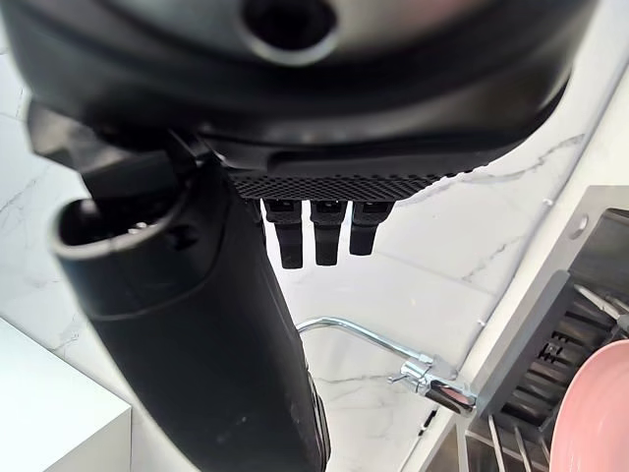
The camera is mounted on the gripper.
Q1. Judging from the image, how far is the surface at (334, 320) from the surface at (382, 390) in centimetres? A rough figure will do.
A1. Around 15 centimetres, point to point.

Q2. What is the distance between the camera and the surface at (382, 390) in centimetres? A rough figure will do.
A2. 51 centimetres or so.

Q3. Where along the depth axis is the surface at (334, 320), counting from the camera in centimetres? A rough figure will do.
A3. Roughly 50 centimetres from the viewpoint.

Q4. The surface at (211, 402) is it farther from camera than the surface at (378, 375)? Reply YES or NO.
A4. NO

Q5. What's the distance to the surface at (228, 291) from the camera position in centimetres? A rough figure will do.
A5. The camera is 6 centimetres from the surface at (228, 291).

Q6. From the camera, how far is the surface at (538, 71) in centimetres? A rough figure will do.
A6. It's about 5 centimetres away.

